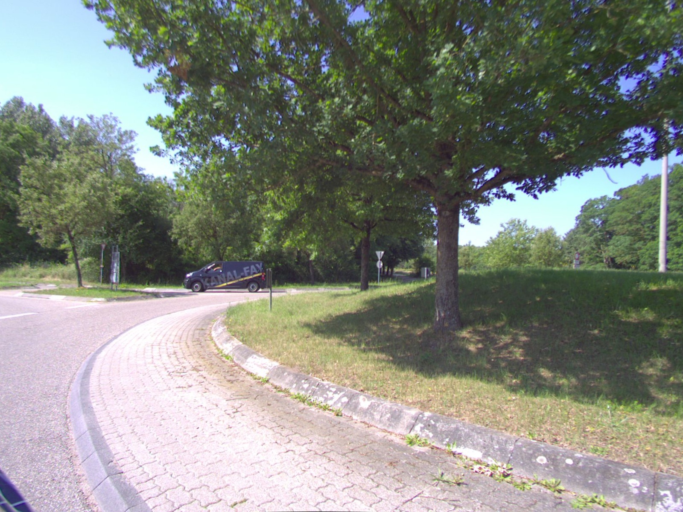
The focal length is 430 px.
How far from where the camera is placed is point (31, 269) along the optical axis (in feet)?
117

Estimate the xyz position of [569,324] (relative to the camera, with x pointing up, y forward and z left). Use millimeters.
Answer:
(-963, 6300, -3268)

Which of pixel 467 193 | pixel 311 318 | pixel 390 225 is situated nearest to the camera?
pixel 467 193

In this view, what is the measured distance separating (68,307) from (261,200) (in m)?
11.8

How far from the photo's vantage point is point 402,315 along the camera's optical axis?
884 cm

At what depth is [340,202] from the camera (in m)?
10.4

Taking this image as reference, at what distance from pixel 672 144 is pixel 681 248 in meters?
57.7

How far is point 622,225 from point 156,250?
70115 millimetres

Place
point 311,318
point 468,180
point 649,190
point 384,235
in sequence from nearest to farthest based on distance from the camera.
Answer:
point 468,180 → point 311,318 → point 384,235 → point 649,190

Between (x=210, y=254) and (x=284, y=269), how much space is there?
6535 millimetres

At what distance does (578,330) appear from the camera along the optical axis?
610 centimetres

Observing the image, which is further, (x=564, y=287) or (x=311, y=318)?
(x=311, y=318)

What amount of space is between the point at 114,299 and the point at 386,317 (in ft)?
44.8

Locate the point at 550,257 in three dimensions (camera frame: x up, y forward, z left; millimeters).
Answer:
(-173, 41039, -19611)

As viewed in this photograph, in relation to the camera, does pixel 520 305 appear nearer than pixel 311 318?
Yes

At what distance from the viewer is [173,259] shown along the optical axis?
105 ft

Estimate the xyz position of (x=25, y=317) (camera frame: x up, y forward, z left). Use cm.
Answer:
(-178, 1229, 945)

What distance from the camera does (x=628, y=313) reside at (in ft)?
21.4

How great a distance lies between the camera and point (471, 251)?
6684 cm

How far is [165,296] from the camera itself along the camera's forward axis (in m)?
21.7

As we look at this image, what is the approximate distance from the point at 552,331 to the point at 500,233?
4461cm

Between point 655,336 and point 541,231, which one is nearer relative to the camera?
point 655,336

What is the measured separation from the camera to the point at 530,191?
682cm
